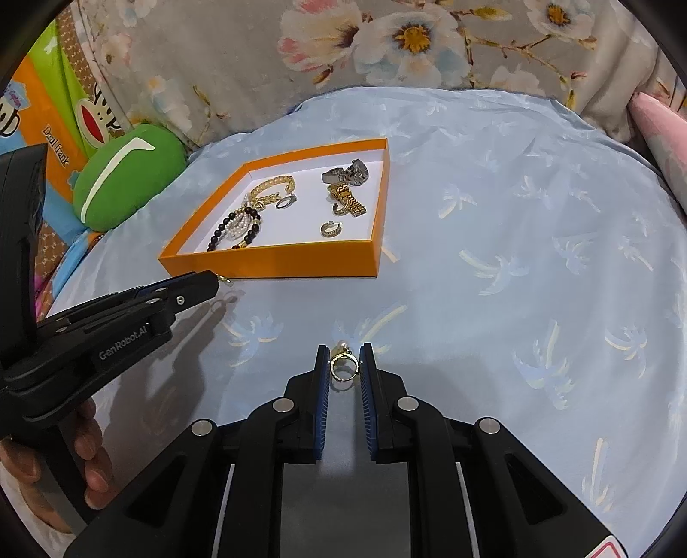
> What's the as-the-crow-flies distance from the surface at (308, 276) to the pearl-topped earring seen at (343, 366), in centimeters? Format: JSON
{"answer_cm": 7.8}
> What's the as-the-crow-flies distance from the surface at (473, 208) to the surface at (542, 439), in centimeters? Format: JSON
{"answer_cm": 19.1}
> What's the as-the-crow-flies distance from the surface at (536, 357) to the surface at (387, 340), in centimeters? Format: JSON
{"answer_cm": 8.7}
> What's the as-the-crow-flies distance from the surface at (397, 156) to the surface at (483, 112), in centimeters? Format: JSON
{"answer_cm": 19.5}
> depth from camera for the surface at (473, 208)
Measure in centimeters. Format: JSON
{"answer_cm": 21.0}
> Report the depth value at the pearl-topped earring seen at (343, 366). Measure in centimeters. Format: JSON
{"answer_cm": 13.5}
